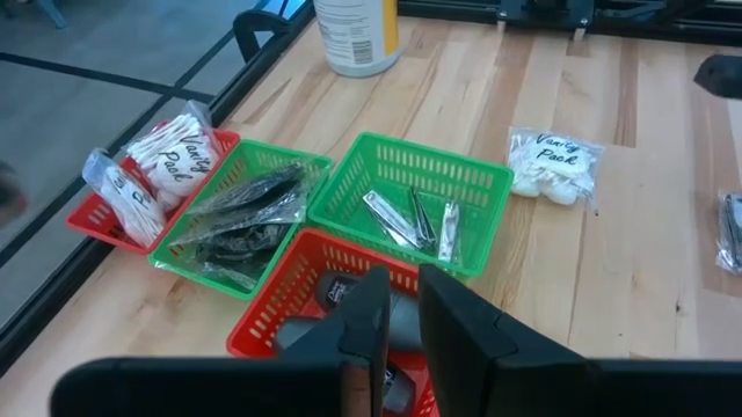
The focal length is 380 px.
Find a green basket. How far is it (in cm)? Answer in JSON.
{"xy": [387, 163], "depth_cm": 38.8}
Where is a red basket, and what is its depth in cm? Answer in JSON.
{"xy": [94, 220], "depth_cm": 37.5}
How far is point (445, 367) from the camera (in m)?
0.080
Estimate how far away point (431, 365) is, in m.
0.090
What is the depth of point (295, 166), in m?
0.342
